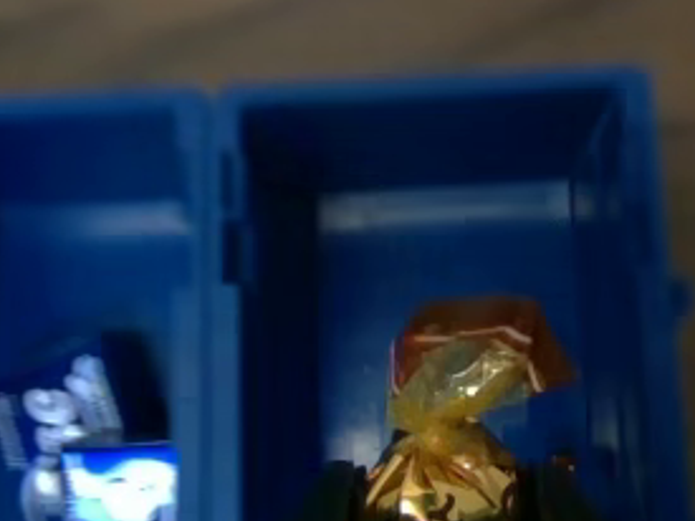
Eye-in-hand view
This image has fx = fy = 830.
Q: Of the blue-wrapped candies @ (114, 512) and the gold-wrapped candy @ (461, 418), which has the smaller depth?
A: The gold-wrapped candy
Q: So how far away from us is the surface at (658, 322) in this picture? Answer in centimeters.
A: About 17.0 cm
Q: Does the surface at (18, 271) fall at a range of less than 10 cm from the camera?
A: No
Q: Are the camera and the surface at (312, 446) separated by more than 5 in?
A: Yes
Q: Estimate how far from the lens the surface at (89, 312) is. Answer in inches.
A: About 10.6 in
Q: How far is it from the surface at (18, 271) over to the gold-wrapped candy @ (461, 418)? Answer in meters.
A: About 0.219 m
